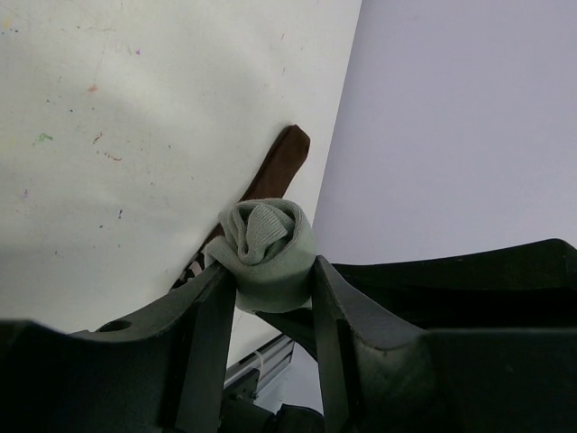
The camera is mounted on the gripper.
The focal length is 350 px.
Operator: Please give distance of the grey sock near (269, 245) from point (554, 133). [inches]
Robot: 25.9
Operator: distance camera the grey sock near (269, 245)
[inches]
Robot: 5.0
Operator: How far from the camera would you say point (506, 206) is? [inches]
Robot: 23.5
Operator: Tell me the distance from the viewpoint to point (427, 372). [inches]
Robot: 1.3
